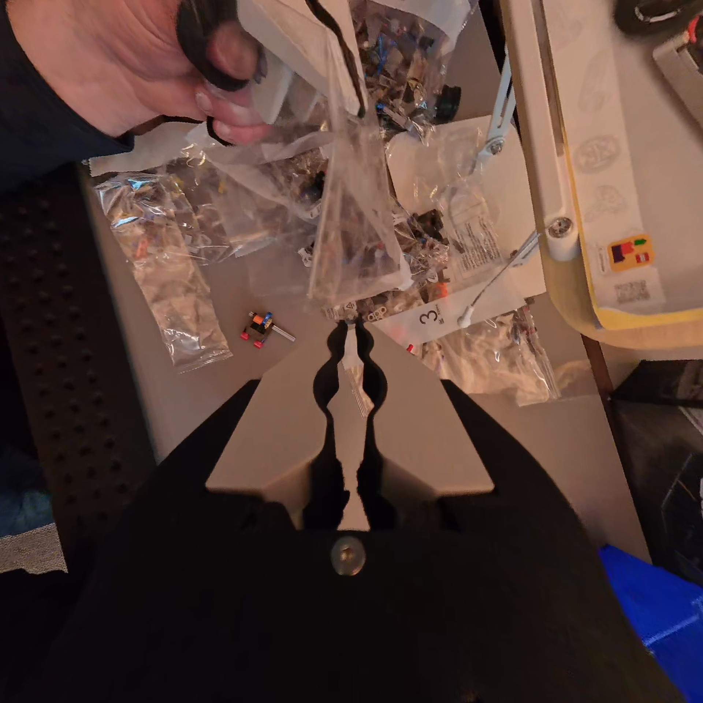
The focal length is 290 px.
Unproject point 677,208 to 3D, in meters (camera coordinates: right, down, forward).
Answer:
(0.160, -0.070, 0.145)

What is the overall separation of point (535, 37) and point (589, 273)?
0.140m

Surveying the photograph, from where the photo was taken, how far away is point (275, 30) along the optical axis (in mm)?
126

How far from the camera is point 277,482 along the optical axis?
0.064 metres

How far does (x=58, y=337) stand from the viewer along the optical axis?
0.287 m

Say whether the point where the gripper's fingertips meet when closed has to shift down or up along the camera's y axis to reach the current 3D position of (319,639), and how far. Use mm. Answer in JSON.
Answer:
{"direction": "down", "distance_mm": 55}

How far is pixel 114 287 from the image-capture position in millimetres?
311

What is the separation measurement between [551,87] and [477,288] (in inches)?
7.02

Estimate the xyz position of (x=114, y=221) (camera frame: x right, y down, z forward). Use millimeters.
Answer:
(-229, -125, 284)

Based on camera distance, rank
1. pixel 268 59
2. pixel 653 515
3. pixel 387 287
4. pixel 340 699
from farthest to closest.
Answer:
1. pixel 653 515
2. pixel 387 287
3. pixel 268 59
4. pixel 340 699

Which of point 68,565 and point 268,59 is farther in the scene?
point 68,565

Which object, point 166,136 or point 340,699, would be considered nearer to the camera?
point 340,699

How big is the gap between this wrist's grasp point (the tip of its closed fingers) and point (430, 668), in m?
0.127

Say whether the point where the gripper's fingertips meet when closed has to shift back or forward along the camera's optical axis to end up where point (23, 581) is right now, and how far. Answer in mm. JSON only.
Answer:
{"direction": "forward", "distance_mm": 108}

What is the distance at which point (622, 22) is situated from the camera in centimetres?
14.9

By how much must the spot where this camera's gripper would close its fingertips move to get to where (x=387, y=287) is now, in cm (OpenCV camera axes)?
(2.6, -3.1, 6.0)

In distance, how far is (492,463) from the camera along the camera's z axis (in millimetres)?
69

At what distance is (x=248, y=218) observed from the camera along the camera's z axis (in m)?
0.321

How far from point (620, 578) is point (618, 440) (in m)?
0.144

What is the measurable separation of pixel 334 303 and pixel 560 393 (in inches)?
11.61

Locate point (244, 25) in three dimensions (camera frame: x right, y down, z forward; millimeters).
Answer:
(-48, -145, 132)

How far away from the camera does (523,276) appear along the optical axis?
13.81 inches

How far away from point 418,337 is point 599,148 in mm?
202

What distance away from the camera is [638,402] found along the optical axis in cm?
32.2

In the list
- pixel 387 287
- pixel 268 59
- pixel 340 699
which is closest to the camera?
pixel 340 699

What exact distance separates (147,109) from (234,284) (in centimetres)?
15.1

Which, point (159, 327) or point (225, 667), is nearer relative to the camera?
point (225, 667)
